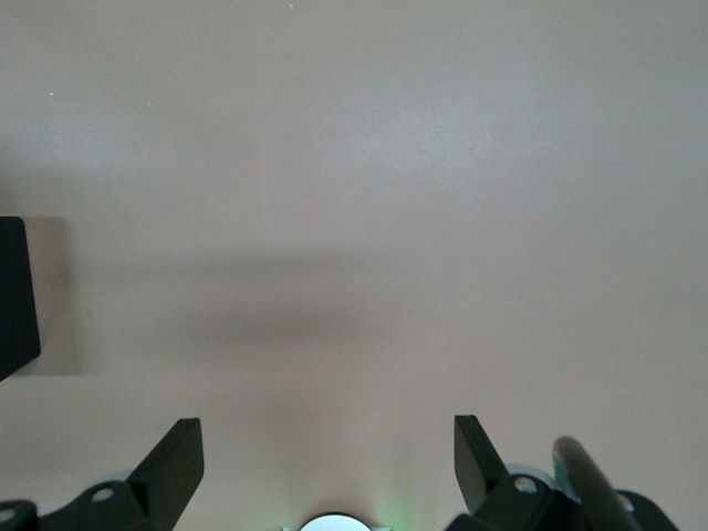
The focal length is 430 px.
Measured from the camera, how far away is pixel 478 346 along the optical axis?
2.160 feet

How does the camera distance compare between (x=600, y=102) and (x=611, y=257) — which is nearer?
(x=600, y=102)

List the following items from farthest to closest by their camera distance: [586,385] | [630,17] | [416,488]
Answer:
[416,488] > [586,385] > [630,17]

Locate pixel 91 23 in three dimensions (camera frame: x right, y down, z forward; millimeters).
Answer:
(-366, -335, 584)

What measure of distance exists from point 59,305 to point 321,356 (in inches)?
16.47

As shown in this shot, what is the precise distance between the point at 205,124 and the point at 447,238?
38.4cm

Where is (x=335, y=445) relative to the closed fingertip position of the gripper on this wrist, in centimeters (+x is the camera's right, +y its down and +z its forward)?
(-2.4, 23.1, 53.3)

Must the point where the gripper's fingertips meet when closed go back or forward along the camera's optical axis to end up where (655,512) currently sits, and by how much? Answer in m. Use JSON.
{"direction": "back", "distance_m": 0.071}

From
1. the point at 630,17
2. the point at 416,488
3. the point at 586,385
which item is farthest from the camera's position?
the point at 416,488

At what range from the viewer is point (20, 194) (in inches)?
24.85

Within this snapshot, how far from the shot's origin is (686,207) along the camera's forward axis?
610 millimetres

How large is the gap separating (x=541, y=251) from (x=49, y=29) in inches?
29.99

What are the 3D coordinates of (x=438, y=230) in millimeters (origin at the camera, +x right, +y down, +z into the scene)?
(119, -53, 626)

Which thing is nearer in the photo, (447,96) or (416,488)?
(447,96)

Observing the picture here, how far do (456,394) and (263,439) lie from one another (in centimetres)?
32.1

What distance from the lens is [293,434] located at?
0.69 meters

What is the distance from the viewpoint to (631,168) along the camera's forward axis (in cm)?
60.2

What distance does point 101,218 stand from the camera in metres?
0.64

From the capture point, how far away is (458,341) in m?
0.66

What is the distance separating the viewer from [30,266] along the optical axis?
0.65 m

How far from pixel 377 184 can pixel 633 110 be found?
1.206 ft

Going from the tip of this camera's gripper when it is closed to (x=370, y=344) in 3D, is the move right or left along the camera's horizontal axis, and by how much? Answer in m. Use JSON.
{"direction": "right", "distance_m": 0.031}

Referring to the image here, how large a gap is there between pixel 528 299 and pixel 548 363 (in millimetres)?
110

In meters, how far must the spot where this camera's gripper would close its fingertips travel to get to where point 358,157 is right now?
0.49

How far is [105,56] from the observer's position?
592 millimetres

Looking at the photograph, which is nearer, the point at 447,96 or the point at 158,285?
the point at 447,96

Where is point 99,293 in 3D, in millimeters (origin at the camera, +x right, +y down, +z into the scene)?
(-399, 41, 658)
